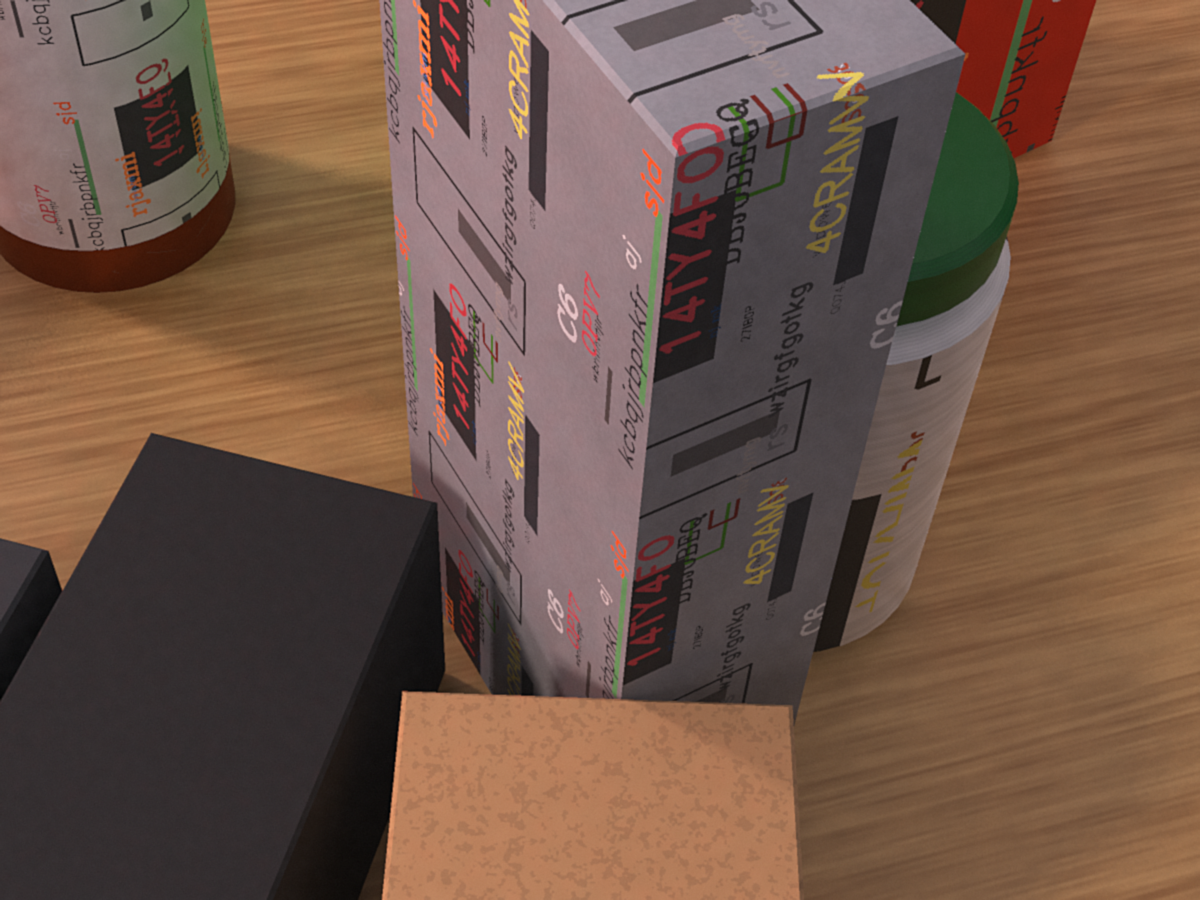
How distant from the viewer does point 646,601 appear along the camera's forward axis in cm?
27.5

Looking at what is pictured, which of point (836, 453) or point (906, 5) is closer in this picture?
point (906, 5)

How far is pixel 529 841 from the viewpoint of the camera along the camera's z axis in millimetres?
277

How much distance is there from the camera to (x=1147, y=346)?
448mm

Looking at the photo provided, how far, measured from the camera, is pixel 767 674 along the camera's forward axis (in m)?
0.319

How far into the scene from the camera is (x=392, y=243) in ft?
1.507

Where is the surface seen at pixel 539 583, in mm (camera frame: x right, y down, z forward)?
(-11, 24, 313)

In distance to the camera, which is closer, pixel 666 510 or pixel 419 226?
pixel 666 510

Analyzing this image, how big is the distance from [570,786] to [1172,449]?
0.210m

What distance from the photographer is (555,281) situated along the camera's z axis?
25.1 cm

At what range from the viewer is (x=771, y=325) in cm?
23.7

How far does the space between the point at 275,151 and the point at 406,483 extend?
0.393 feet

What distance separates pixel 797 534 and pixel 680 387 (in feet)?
0.188

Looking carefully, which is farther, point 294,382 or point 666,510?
point 294,382

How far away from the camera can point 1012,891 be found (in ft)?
1.160

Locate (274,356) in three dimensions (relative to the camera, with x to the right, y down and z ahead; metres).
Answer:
(-0.080, -0.023, 0.433)

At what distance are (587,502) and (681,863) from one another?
58mm

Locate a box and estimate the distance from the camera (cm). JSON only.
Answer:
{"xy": [651, 319], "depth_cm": 22.5}
